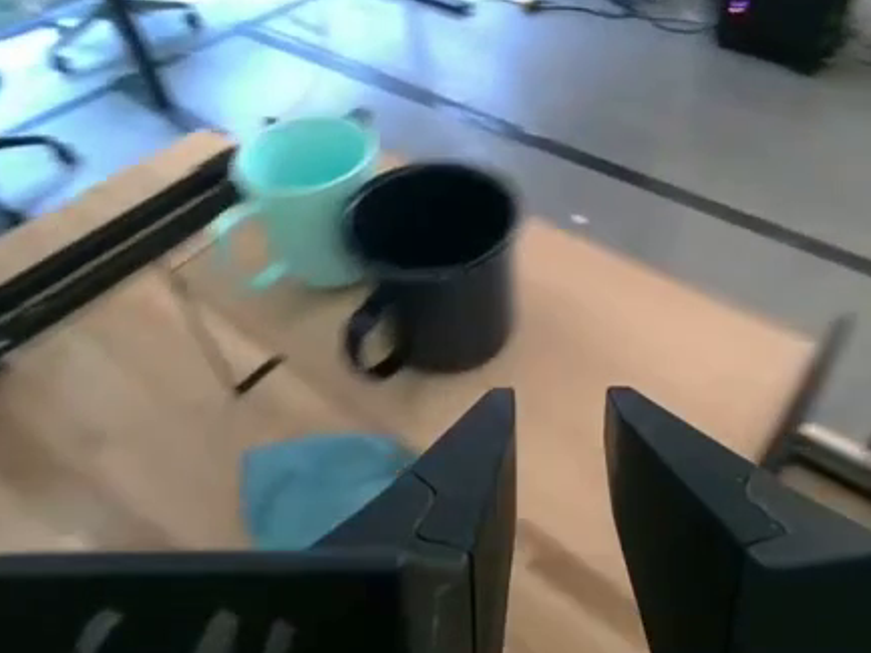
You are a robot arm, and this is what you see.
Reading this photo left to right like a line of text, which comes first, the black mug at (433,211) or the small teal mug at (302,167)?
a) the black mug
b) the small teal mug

b

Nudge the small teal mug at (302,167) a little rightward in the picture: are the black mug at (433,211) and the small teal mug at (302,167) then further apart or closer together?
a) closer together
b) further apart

a

